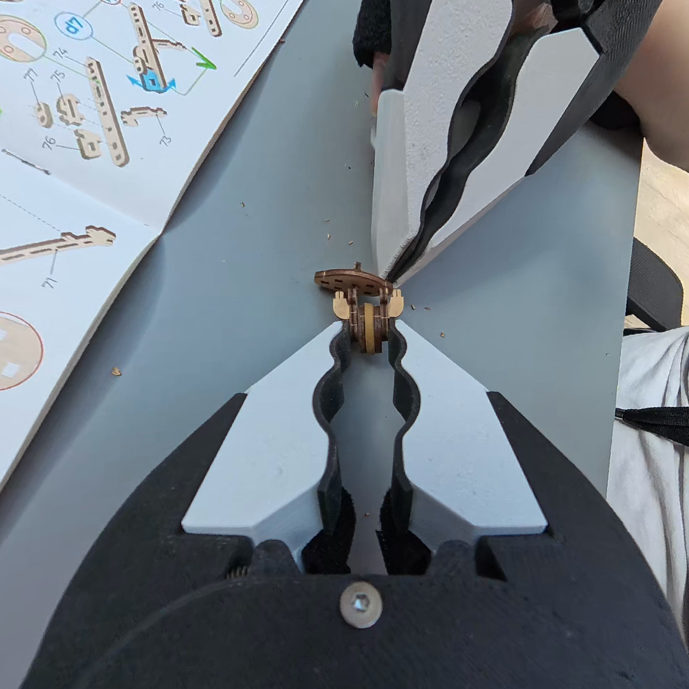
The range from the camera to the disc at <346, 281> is 0.143 m.
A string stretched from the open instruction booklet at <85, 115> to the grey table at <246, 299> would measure 0.077 m.
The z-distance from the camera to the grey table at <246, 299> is 0.145 m.
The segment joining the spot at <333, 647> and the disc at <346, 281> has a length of 0.117 m.
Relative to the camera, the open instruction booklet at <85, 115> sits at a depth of 0.129 m.
